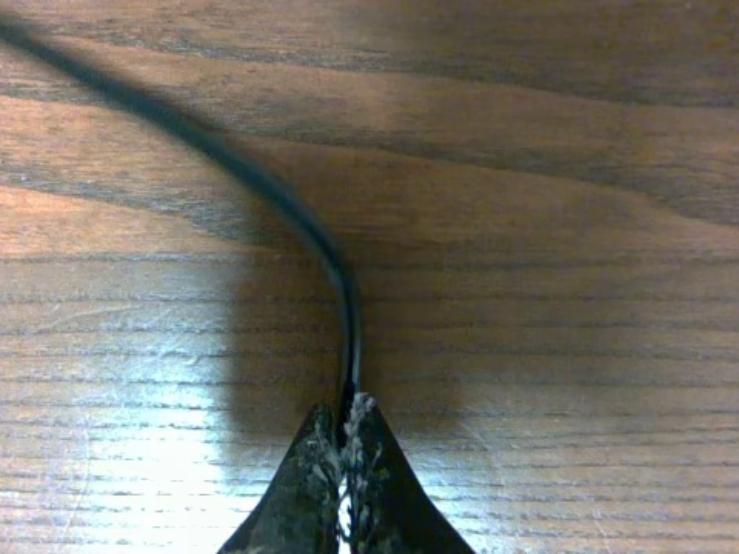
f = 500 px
1. The surface at 134,330 and the surface at 692,487: distance (inches)?
4.6
2. Compute the depth of the surface at 692,487 in camera coordinates. I need it in inches.
4.1
3. What's the spatial distance between the surface at 593,445 and the surface at 396,37 (inches)?
3.5
4. depth of the surface at 382,74
I need it in inches.
3.7
5. How far away does the surface at 735,319 sit from the point where this was shot (inches)?
4.0
6. Give the depth of the surface at 396,37 relative to the camera. I need it in inches.
3.6
